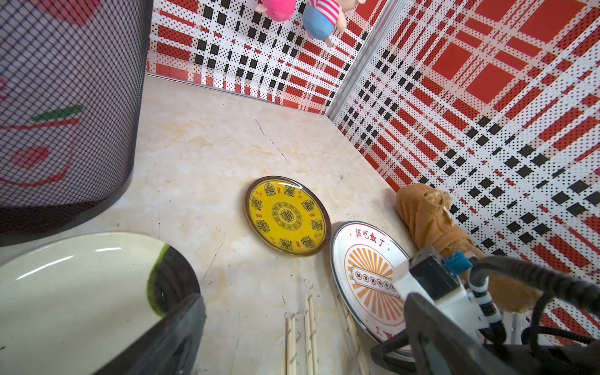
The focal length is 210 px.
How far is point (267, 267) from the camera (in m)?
0.275
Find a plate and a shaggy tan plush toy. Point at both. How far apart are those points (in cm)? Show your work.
Plate: at (288, 217), depth ~ 34.7 cm
Shaggy tan plush toy: at (422, 203), depth ~ 44.9 cm
Offset across the image ~ 27.6 cm
Depth offset = 44.9 - 34.7 = 10.2 cm
Straight-line distance = sqrt(offset across the image**2 + depth offset**2) = sqrt(27.6**2 + 10.2**2) = 29.4 cm
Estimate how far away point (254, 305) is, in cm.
23.5
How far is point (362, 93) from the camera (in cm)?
78.0
